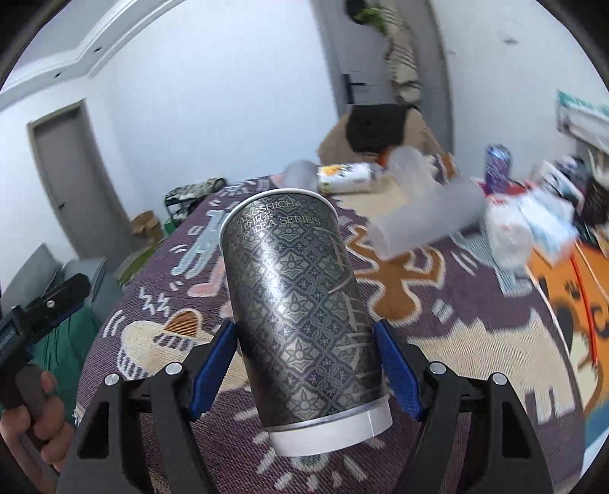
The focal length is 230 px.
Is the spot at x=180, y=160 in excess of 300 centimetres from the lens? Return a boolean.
False

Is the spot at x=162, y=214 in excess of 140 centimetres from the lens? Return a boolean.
True

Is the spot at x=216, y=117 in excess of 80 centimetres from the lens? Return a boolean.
True

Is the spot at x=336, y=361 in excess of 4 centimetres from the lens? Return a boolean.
True

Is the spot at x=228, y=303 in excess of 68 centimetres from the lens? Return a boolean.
False

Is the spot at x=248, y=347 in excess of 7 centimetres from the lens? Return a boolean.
True

